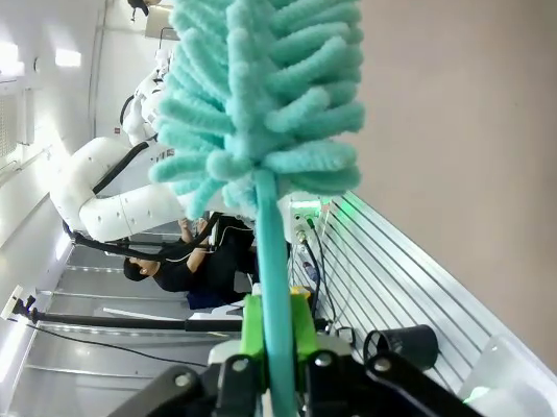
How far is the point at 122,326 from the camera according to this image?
0.60 m

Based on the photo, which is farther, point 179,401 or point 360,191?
point 360,191

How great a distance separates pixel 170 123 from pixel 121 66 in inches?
244.29

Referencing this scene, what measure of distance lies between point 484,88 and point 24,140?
3.67m

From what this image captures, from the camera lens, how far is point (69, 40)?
12.367 feet

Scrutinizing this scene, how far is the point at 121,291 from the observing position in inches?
161.37

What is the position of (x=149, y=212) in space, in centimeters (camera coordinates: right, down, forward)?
(-31.8, 0.8, 89.2)

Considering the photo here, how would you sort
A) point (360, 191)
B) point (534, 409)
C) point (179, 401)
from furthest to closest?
point (360, 191), point (534, 409), point (179, 401)

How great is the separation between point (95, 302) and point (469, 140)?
14.033 feet

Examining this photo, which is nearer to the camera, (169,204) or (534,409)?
(534,409)

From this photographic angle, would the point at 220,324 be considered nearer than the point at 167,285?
Yes

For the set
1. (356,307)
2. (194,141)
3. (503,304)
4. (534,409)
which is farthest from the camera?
(356,307)

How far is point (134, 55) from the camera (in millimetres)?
5387

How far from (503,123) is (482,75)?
0.06 metres

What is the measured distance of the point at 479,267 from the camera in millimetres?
318

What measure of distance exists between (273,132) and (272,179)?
0.02m

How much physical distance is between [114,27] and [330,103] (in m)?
6.34

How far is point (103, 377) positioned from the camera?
286.4 centimetres

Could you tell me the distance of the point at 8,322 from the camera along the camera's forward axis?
8.662ft

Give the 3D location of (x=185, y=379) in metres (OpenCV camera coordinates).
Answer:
(-0.028, 0.052, 0.103)

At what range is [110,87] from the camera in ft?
17.74

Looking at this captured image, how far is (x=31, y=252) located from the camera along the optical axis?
3266 millimetres

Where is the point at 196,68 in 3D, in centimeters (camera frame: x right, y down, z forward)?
(-3.0, -5.2, 13.0)
